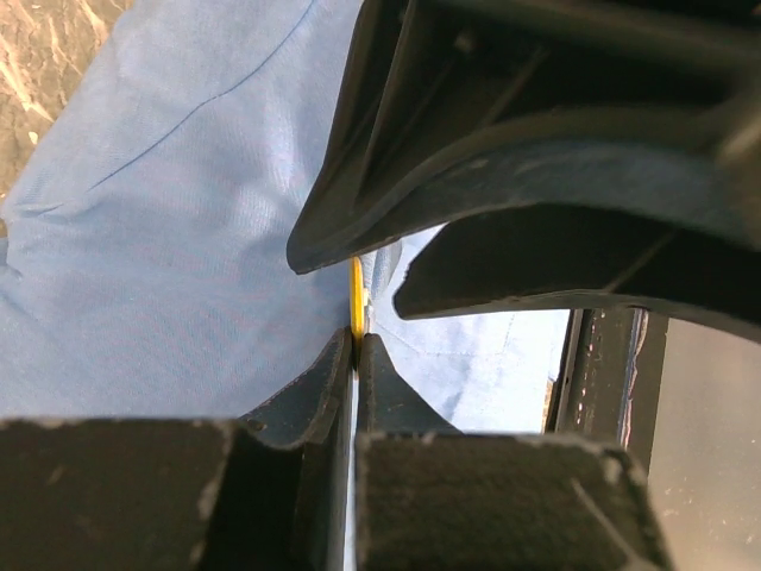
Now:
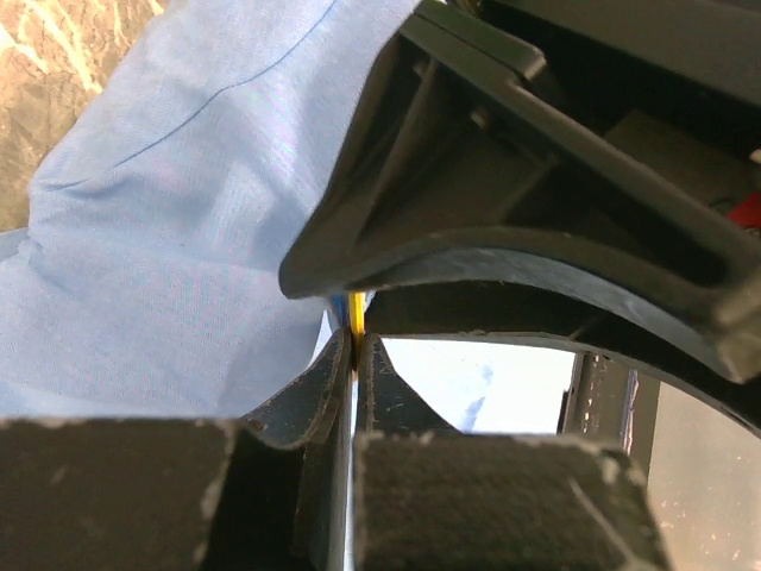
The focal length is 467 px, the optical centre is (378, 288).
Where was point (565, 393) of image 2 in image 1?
[558, 383]
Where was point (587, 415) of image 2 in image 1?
[581, 406]
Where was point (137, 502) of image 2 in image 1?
on the gripper
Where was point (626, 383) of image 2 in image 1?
[623, 372]
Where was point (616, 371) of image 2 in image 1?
[613, 358]
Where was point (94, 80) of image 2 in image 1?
[33, 100]
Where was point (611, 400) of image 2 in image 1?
[608, 389]
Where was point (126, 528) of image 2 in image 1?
on the gripper
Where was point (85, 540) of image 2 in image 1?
on the gripper
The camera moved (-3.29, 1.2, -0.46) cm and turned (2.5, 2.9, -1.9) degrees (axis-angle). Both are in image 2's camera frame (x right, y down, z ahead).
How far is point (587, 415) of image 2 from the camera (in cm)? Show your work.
Match in image 1: (581, 406)
Lens distortion: small
Corrected for the turn = (581, 406) rotated by (-2.5, -2.9, 1.9) degrees = (551, 432)
Shift in x = 551 - 587 = -36 px
Pixels from centre = 551 - 378 = 173 px
Depth = (focal length * move right - pixels from centre * move ahead) / shift = (467 * (-3.29) - 173 * (-0.46)) / (-36) = (-1536.43 - (-79.58)) / (-36) = -1456.85 / (-36) = 40.5 cm
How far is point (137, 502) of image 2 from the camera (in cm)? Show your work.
Match in image 1: it moves with the camera, so can't triangulate
Depth by eye ~ 3.1 cm
